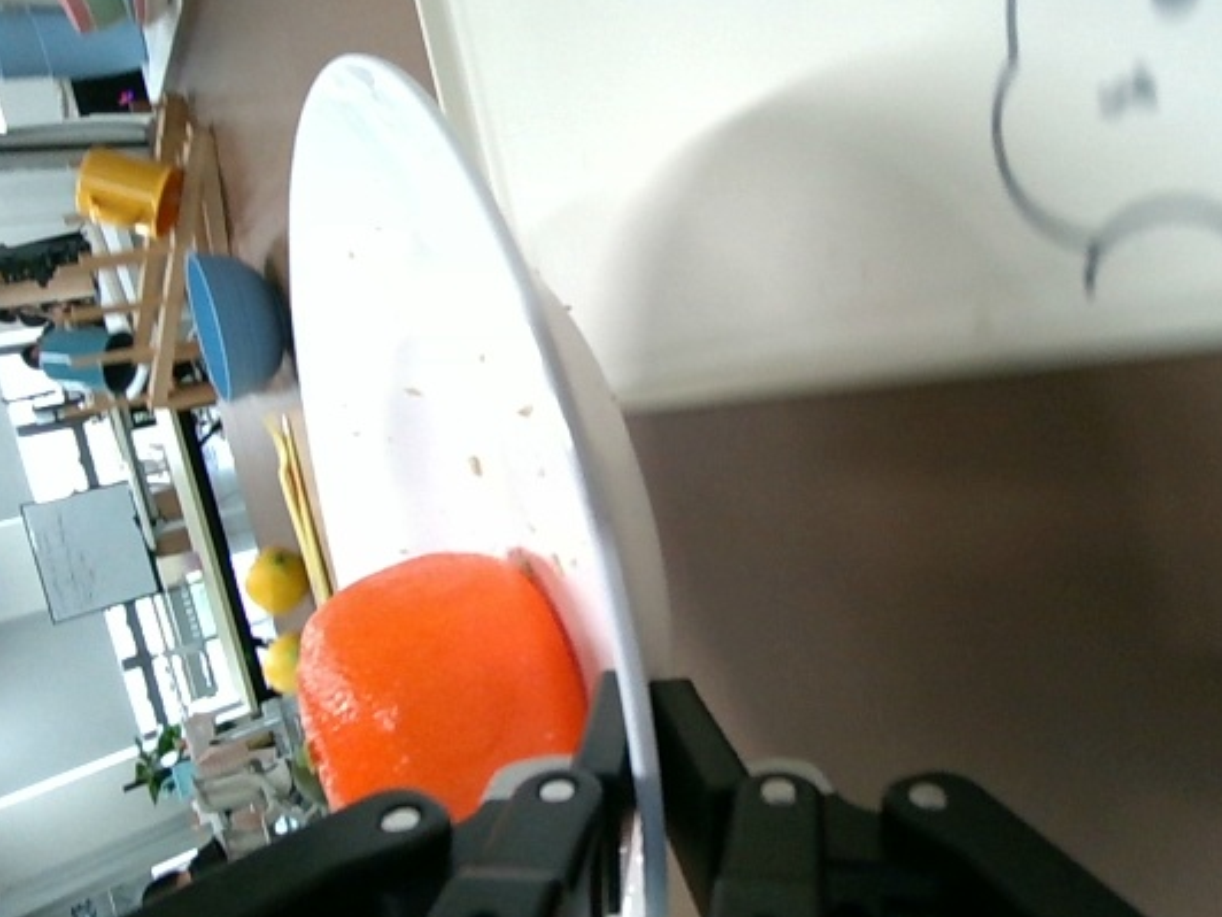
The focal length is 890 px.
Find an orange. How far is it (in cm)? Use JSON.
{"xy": [435, 674], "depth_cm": 18.1}
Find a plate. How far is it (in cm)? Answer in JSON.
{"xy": [467, 428], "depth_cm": 22.8}
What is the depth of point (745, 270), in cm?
25.2
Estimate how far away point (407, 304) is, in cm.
23.4
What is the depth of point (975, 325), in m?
0.193
